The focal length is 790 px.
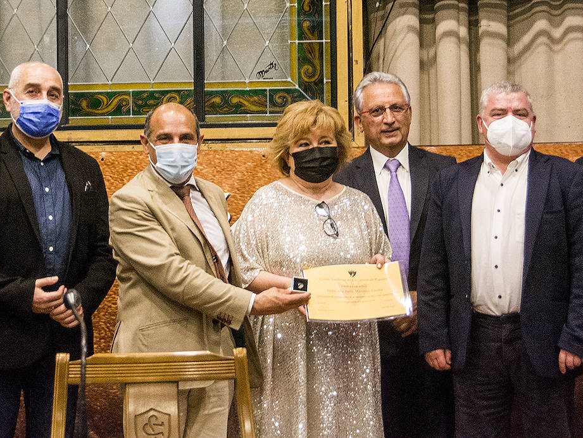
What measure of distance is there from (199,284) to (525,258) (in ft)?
3.56

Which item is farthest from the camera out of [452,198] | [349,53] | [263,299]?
[349,53]

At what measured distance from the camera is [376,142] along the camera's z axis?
3.16m

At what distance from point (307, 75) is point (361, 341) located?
86.5 inches

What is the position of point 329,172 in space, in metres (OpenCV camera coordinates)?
(0.13, -0.16, 2.69)

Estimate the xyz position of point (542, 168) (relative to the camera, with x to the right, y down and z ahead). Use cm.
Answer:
(86, -17, 275)

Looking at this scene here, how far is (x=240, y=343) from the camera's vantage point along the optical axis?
8.45ft

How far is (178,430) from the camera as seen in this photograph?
6.64 feet

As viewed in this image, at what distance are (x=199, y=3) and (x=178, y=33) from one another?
208 mm

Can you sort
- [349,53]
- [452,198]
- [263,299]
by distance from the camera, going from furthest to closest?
[349,53]
[452,198]
[263,299]

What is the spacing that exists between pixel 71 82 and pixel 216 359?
2861mm

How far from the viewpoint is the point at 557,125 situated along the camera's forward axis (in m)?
4.76

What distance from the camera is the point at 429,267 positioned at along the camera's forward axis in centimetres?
280

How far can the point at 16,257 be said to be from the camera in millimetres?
2591

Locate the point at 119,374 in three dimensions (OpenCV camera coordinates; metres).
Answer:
(-0.44, 0.40, 1.99)

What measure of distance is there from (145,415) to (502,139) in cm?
156

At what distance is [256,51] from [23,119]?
2045mm

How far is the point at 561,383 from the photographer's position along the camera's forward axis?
2.64 metres

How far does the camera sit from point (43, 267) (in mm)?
2612

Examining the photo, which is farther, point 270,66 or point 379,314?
point 270,66

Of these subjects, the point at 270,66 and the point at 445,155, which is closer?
the point at 445,155

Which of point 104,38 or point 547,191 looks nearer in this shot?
point 547,191

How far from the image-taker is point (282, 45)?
450cm
